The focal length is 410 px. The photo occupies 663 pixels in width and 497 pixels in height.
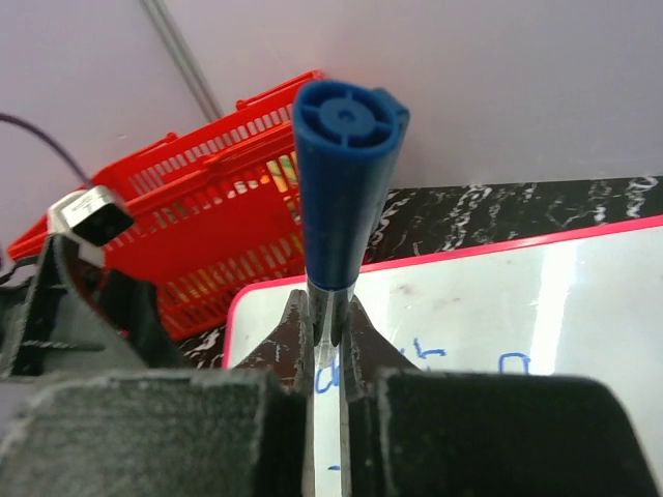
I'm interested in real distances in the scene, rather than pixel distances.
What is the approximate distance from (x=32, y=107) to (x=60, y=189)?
0.443 feet

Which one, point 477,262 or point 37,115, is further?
point 37,115

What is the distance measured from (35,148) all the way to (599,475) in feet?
2.719

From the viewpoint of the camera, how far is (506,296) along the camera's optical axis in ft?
0.793

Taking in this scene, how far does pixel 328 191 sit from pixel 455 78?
23.55 inches

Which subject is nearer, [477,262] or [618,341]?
[618,341]

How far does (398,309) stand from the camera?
0.904 ft

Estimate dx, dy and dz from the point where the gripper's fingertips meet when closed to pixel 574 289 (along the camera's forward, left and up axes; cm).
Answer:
(7.3, -13.4, -0.1)

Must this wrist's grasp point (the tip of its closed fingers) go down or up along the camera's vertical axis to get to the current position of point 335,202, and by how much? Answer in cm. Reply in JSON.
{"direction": "up", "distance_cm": 2.6}

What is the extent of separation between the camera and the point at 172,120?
0.828m

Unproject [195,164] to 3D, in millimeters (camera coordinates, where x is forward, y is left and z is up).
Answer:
(749, 260, 165)

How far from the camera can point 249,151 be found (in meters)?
0.447

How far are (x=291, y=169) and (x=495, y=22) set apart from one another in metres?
0.316

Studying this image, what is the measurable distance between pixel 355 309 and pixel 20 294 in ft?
1.012

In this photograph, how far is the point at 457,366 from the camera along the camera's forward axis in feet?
0.798

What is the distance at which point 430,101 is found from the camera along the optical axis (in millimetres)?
617

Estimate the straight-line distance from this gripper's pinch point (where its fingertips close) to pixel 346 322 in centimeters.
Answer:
3.4

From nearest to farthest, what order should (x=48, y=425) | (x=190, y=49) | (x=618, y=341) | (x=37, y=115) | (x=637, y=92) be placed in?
(x=48, y=425) < (x=618, y=341) < (x=637, y=92) < (x=37, y=115) < (x=190, y=49)

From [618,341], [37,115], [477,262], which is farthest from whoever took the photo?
[37,115]

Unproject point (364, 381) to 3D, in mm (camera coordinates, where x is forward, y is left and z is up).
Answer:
(73, -5, -23)

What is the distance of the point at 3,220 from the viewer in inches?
24.75

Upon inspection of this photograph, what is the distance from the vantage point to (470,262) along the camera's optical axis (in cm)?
26.0

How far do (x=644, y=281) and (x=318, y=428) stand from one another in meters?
0.213

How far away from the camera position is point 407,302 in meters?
0.274

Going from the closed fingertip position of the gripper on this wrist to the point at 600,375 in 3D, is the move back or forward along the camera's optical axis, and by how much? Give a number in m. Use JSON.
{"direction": "forward", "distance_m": 0.055}

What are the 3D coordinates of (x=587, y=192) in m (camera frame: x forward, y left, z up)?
(0.540, -0.339, 0.082)

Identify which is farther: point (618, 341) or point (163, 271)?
point (163, 271)
